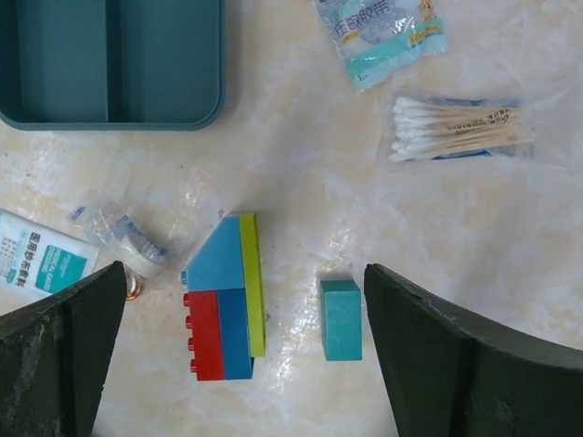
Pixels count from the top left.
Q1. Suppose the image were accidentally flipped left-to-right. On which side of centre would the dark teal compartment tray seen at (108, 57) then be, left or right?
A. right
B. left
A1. A

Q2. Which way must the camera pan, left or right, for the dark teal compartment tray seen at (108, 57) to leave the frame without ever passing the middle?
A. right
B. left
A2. A

